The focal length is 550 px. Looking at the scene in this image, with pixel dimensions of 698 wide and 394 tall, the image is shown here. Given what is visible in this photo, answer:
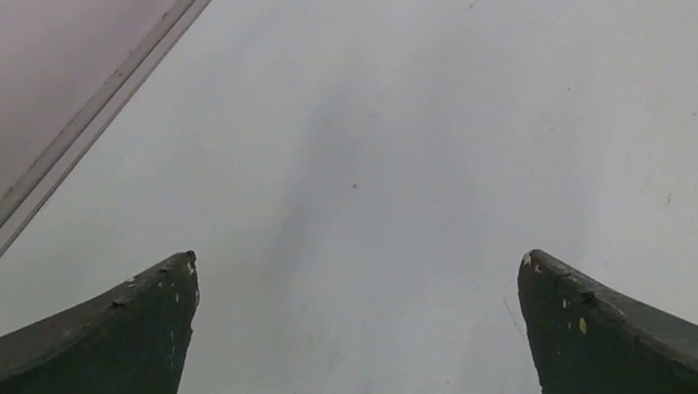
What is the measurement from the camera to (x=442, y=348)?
0.775 ft

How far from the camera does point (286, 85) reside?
1.069ft

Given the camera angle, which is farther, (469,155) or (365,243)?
(469,155)

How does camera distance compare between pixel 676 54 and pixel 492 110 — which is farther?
pixel 676 54

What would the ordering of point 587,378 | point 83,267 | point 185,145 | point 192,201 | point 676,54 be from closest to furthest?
point 587,378 → point 83,267 → point 192,201 → point 185,145 → point 676,54

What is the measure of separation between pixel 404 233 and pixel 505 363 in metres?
0.075

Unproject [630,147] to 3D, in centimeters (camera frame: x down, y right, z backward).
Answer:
(-2.7, 15.5, -29.7)

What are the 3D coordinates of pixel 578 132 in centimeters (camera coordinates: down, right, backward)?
(-3.6, 12.8, -30.4)

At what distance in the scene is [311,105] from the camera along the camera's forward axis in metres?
0.316

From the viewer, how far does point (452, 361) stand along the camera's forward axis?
0.233 metres

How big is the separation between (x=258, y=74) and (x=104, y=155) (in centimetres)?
9.8

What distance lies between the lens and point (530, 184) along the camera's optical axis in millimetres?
283

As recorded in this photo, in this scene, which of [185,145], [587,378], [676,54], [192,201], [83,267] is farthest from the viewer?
[676,54]

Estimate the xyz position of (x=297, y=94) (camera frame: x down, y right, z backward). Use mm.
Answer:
(-60, -29, -321)

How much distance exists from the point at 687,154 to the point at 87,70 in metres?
0.357

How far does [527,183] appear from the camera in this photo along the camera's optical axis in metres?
0.284

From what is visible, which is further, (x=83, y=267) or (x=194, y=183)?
(x=194, y=183)

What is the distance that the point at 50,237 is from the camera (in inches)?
10.61

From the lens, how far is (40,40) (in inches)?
12.17

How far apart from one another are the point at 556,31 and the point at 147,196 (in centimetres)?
26.8

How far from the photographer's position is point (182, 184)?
28.6cm

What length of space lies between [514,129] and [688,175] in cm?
9.4

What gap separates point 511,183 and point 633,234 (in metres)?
0.064
